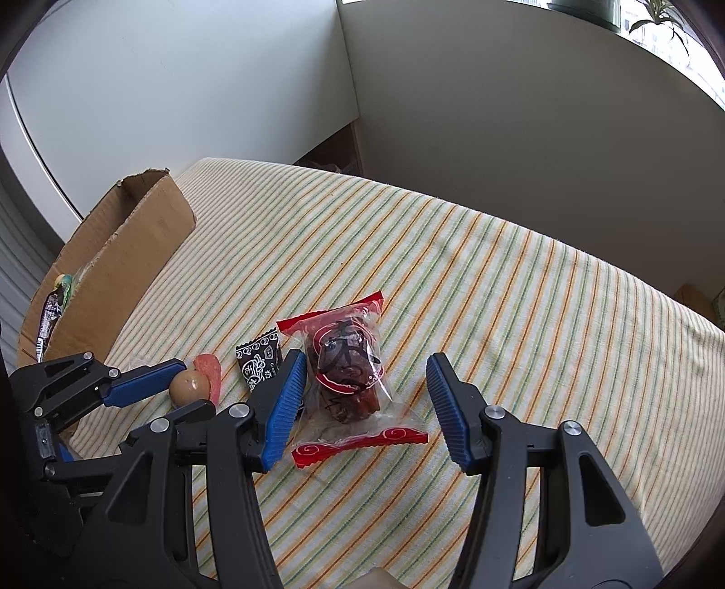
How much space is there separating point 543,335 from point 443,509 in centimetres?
10.0

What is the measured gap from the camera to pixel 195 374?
0.437ft

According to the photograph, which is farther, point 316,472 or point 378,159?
point 378,159

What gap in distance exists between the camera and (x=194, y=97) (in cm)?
28.8

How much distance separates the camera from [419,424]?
10.4 cm

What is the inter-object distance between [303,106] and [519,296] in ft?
1.766

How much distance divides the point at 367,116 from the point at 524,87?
38.8cm

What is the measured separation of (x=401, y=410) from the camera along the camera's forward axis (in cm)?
10.6

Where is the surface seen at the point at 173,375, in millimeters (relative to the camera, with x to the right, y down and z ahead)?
(-114, 53, 133)

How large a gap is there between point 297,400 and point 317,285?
3.29 inches

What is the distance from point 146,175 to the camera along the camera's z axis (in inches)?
8.32

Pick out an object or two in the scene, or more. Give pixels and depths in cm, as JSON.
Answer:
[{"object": "striped tablecloth", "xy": [521, 295], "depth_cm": 14.1}]

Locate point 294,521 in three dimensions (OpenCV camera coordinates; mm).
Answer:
(-32, 110, 93)

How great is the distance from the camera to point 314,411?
3.98 inches

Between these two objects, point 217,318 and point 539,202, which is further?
point 539,202

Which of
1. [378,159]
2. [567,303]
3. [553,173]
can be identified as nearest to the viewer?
[567,303]

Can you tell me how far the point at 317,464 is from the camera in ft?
0.359

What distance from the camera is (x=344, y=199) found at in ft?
0.685
